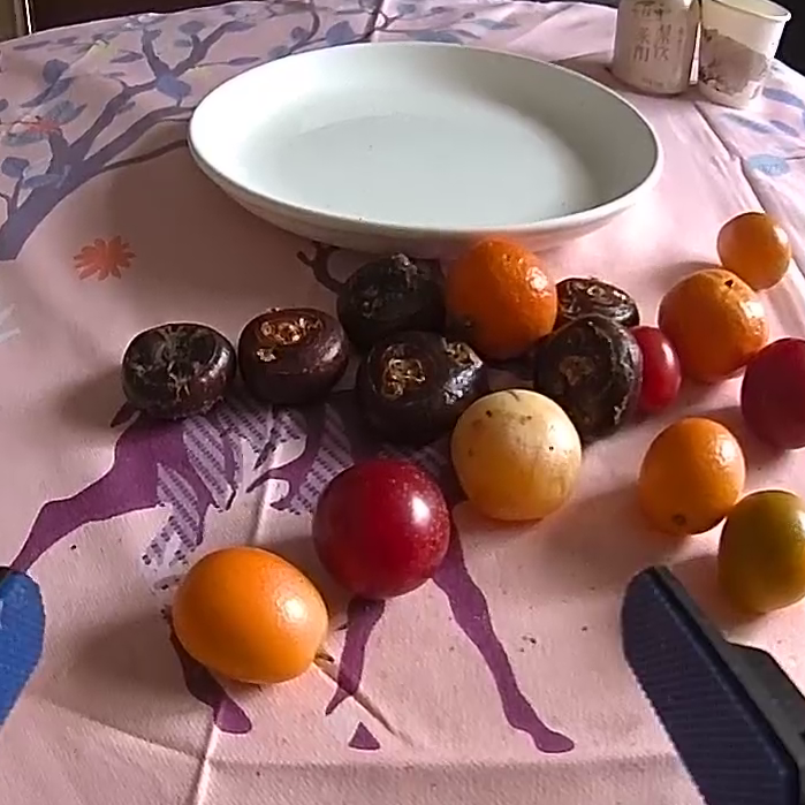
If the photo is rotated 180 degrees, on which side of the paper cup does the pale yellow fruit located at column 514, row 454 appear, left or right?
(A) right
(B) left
A
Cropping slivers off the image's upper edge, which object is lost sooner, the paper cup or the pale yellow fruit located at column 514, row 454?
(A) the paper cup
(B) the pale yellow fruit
A
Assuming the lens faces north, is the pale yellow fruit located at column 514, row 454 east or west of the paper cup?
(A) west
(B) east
A
